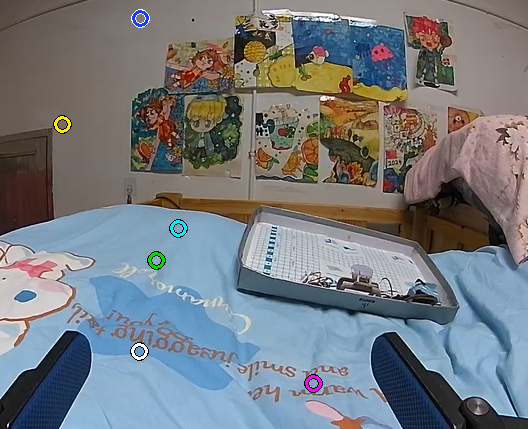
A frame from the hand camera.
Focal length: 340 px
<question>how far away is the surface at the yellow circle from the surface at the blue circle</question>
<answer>63.6 cm</answer>
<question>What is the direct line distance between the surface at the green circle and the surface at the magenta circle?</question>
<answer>26.4 cm</answer>
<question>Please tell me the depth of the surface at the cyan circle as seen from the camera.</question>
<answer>53.7 cm</answer>
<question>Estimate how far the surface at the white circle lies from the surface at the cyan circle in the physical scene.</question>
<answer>29.5 cm</answer>
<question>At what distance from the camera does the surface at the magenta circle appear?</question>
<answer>27.5 cm</answer>
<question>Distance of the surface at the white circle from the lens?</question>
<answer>26.0 cm</answer>
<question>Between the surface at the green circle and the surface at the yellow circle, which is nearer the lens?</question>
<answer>the surface at the green circle</answer>
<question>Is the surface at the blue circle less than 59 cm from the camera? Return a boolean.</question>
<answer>false</answer>
